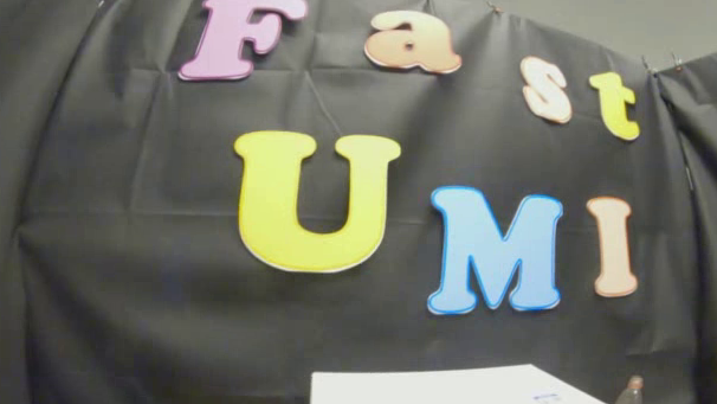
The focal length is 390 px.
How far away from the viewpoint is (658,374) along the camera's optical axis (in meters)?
0.746

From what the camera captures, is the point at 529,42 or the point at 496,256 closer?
the point at 496,256

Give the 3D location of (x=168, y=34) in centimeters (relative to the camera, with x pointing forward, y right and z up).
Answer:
(83.3, -49.8, 53.1)

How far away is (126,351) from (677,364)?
148.9 cm

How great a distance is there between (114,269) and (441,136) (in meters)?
0.796

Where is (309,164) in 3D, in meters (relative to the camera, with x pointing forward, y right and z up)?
(0.806, -0.105, 0.094)

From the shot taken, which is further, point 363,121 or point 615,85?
point 615,85

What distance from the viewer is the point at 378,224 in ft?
2.562

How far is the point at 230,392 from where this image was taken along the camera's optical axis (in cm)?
62.6

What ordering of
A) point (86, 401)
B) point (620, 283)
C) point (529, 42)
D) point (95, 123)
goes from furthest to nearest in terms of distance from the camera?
point (529, 42) > point (620, 283) > point (95, 123) > point (86, 401)

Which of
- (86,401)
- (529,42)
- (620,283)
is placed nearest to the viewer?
(86,401)

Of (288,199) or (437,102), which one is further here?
(437,102)

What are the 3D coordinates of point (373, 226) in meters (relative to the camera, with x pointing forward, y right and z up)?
(0.778, 0.030, -0.058)

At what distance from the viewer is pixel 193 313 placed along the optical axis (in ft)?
2.138

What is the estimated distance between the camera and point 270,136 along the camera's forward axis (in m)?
0.796

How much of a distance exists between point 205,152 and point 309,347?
509 millimetres

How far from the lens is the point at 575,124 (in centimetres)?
98.2

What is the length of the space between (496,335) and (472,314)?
0.283 ft

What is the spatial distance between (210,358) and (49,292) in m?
0.392

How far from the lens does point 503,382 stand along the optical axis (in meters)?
0.507

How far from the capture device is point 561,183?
0.911 metres

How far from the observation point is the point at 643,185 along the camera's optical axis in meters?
0.960

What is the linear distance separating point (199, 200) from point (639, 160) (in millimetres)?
1277
